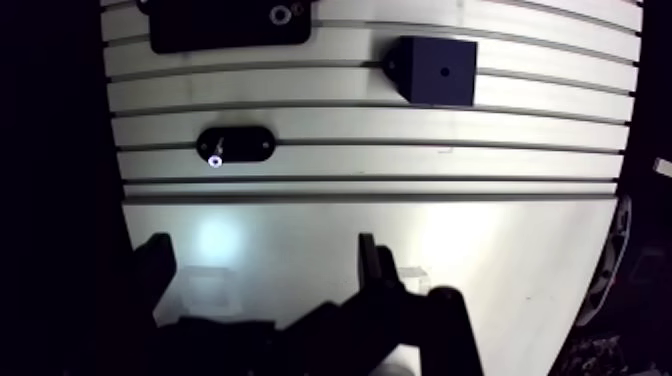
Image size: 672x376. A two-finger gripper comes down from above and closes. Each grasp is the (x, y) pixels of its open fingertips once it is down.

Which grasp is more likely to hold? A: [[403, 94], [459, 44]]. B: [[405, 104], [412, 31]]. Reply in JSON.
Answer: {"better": "B", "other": "too_narrow"}

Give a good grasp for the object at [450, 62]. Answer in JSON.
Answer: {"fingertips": [[427, 106], [430, 30]]}

